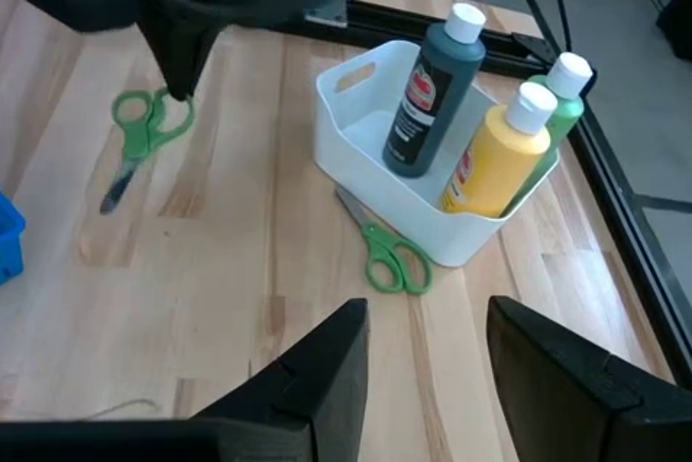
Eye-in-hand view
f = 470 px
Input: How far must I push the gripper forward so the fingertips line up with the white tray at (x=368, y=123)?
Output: 40.4 cm
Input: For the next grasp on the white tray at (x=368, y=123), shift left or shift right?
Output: left
